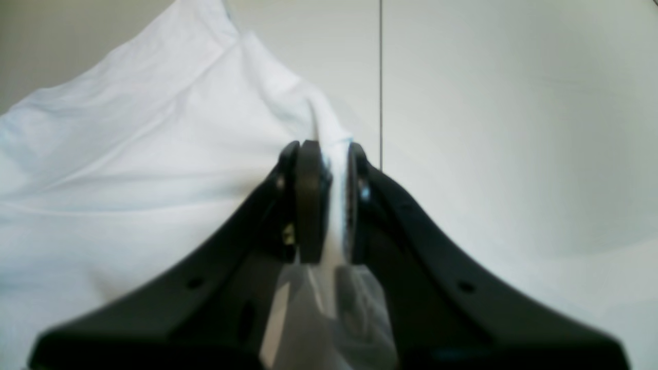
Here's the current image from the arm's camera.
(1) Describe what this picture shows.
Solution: A black gripper pinches a piece of white fabric in front of a pale surface with a thin dark line running down it.
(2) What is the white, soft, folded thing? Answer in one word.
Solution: Cloth
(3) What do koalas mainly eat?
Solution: Eucalyptus leaves
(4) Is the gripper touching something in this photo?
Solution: Yes, its dark fingers are pinching a piece of material.
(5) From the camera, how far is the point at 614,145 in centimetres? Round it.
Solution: roughly 15cm
